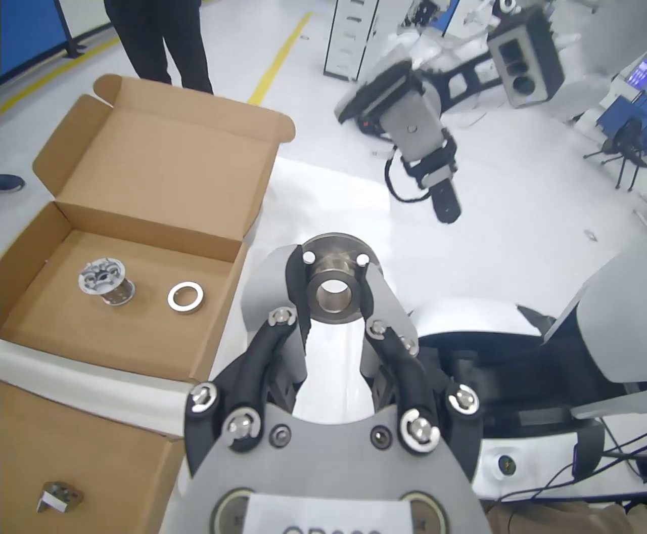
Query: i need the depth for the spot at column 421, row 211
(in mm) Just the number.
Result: 1629
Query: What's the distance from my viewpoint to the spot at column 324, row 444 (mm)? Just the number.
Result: 59
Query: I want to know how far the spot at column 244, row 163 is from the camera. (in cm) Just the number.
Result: 43.0
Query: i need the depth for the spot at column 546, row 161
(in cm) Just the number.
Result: 232.6
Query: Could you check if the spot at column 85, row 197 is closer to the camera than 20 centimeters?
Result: no
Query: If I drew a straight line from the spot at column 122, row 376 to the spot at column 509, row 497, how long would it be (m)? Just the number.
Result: 0.960
